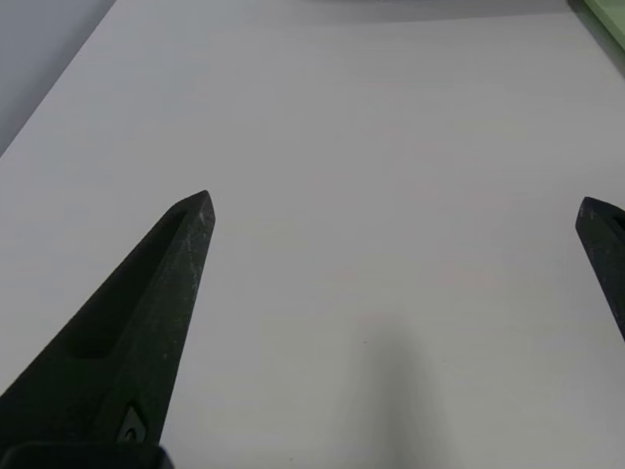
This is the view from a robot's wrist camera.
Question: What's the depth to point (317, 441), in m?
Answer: 0.183

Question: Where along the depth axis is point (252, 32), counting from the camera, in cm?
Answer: 41.4

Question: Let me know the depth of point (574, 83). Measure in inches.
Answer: 12.5

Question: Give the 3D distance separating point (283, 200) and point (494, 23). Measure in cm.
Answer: 25.3

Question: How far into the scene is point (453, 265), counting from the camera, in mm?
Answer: 229

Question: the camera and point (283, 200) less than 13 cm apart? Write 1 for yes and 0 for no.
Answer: 0

